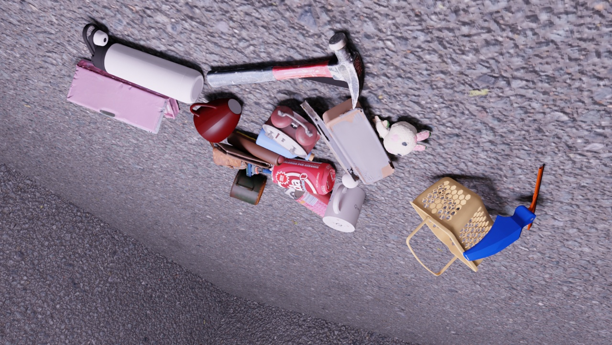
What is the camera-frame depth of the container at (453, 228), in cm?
91.0
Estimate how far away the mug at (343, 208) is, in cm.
108.8
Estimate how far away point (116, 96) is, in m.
0.959
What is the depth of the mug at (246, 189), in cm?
122.0
